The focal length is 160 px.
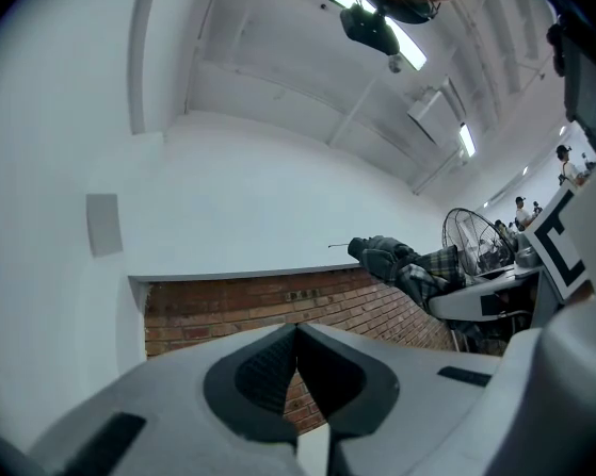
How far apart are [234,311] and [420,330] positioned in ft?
5.130

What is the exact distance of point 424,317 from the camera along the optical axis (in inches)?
48.79

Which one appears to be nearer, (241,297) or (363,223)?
(241,297)

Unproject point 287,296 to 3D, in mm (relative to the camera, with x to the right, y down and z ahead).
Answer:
(-57, 319, 837)

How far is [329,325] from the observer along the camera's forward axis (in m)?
0.839

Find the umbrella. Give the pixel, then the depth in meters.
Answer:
(411, 266), 0.181 meters

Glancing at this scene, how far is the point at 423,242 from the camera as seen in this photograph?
180.8 centimetres

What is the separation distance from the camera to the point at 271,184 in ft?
3.428

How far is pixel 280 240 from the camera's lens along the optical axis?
83.8cm

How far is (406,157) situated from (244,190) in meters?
3.115

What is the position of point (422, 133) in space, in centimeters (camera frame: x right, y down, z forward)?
(219.8, -187.2, 216.1)

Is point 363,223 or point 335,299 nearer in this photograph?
point 335,299

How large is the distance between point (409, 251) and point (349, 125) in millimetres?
2314

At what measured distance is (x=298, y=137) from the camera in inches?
68.20

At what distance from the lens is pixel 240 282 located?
770 mm

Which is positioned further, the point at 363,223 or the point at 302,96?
the point at 302,96

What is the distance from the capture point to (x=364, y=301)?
1.039 meters

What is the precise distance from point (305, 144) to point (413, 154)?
2.320m
